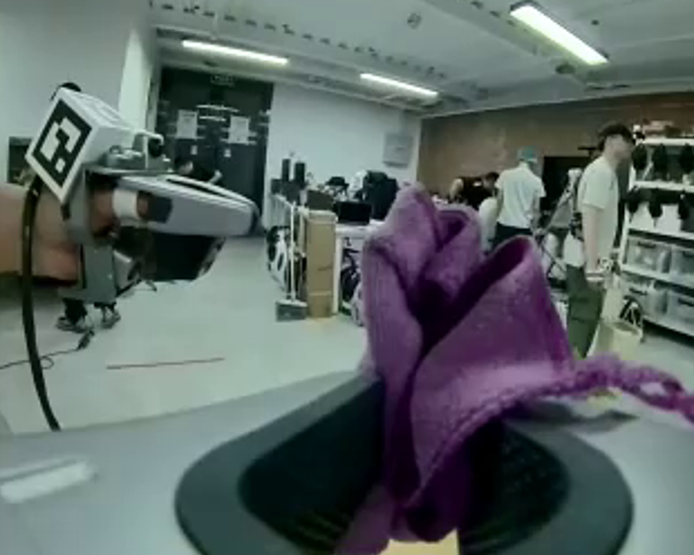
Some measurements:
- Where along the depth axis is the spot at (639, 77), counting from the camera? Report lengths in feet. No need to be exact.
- 8 feet
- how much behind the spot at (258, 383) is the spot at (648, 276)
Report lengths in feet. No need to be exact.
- 1 foot
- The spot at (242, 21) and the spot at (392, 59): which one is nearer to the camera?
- the spot at (242, 21)
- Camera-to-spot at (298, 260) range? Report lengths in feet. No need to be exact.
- 10 feet
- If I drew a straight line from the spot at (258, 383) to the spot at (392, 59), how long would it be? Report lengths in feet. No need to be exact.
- 14 feet
